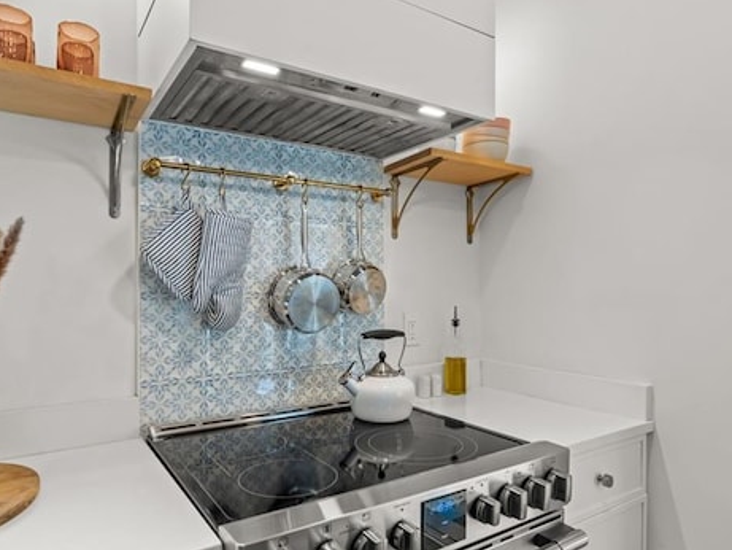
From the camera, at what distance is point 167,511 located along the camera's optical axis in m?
0.86

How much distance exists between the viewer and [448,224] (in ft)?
6.20

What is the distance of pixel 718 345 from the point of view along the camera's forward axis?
1.33 meters

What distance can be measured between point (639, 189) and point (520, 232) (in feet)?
1.39

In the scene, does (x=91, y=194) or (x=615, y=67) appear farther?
(x=615, y=67)

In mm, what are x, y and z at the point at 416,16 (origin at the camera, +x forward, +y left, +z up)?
(1168, -116, 596)

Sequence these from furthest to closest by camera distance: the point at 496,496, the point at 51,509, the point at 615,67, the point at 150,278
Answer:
1. the point at 615,67
2. the point at 150,278
3. the point at 496,496
4. the point at 51,509

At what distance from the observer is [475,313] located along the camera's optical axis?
6.41ft

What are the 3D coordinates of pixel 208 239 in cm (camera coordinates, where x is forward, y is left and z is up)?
(123, 38, 9)

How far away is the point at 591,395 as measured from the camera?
5.22 feet

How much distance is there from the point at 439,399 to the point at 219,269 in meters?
0.88

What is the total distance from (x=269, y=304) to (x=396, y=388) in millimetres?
425

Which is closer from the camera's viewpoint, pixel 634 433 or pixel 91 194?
pixel 91 194

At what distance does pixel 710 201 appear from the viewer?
1.34m

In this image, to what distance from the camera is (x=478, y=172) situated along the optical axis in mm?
1719

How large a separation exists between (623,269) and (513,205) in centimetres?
46

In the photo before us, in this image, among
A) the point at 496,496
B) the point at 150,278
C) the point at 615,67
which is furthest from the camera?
the point at 615,67

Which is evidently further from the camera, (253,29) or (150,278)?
(150,278)

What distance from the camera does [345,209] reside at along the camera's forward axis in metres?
1.60

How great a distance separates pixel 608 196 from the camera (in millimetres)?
1565

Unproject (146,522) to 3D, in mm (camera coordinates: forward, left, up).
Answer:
(819, 356, -400)

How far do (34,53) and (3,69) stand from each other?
0.47 feet

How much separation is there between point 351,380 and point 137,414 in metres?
0.56
